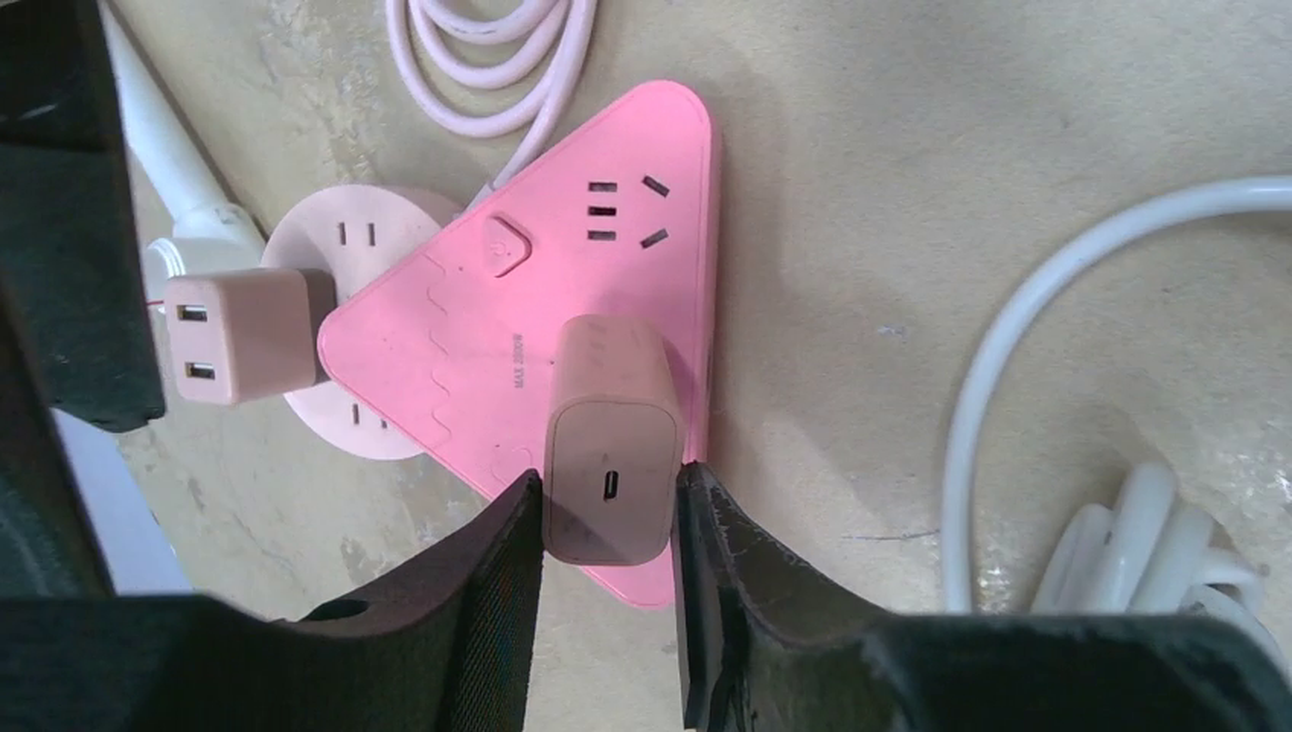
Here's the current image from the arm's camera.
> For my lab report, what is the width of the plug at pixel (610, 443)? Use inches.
Somewhere near 1.1 in.
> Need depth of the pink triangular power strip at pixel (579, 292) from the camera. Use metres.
Approximately 0.175 m.
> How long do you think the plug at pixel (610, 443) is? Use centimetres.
It measures roughly 5.9 cm.
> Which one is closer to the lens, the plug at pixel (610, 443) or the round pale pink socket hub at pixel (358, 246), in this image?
It looks like the plug is nearer.
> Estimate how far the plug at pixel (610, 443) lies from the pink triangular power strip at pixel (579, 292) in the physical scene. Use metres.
Around 0.060 m.
